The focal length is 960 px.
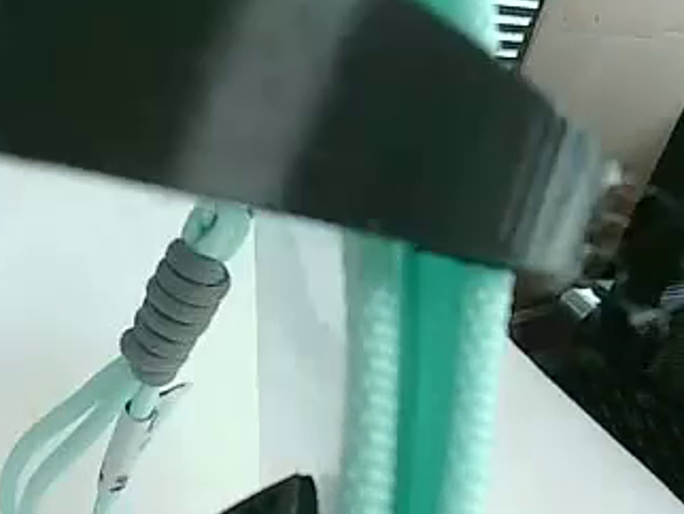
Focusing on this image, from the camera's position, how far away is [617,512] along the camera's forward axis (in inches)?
18.71

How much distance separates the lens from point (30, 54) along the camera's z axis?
5.4 cm

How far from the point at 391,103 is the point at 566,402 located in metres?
0.497

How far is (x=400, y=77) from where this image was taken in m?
0.068

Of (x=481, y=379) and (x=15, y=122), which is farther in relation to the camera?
(x=481, y=379)

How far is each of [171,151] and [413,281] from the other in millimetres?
40

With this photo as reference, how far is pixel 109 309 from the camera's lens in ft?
1.484

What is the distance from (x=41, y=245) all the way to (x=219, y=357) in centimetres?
10.3

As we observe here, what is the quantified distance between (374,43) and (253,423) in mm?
373

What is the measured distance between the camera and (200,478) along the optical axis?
387 millimetres

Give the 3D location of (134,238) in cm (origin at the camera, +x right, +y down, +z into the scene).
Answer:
(-10.7, -0.9, 50.5)

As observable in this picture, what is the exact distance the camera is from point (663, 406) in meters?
0.736

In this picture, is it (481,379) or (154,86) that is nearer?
(154,86)

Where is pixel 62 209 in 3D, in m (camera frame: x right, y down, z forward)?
(-0.142, -0.024, 0.502)

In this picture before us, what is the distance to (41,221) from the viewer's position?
487mm

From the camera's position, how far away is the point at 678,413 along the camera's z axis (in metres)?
0.727

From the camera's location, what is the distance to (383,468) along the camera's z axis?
0.091m

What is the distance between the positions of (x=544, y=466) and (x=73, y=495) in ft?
0.794

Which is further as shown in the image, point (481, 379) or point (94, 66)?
point (481, 379)

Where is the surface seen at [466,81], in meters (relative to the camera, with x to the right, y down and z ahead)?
(0.009, -0.013, 0.072)

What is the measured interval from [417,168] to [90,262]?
425 millimetres
